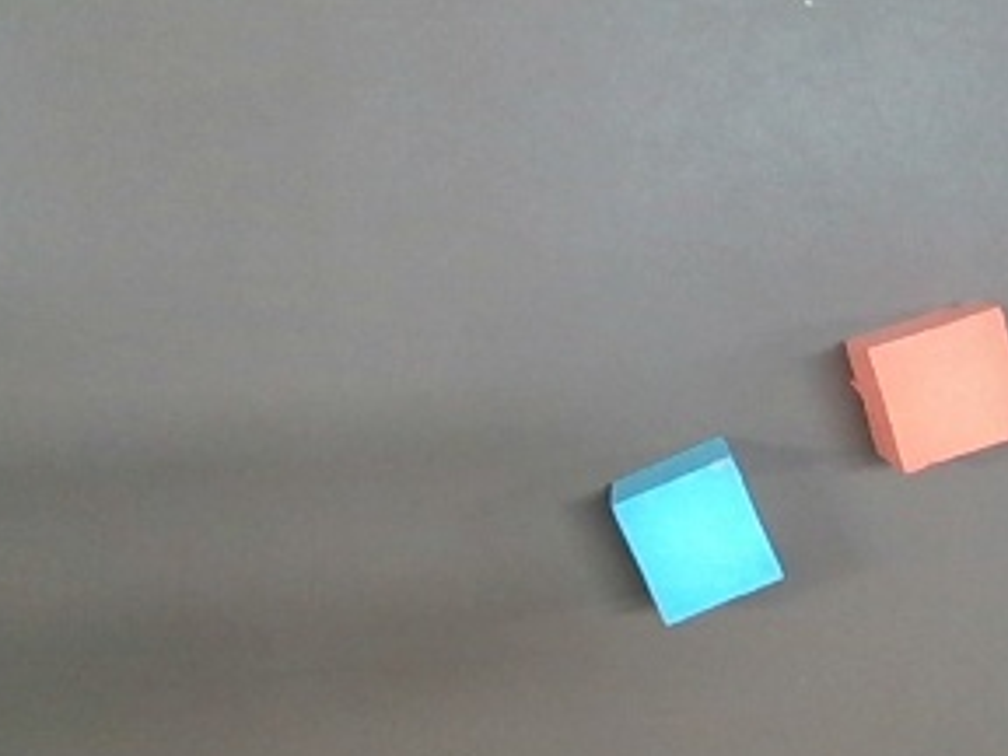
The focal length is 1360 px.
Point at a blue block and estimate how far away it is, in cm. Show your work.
Location: (691, 519)
Edges: (665, 463), (723, 598)
Apparent span = √((723 - 665)² + (598 - 463)²) = 147 px
Real span ≈ 6.6 cm
Depth = focal length · real span / apparent span = 1360 · 6.6 / 147 = 61.1 cm
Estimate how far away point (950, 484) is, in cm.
66.5
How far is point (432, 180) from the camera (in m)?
0.643
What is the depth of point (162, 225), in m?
0.644
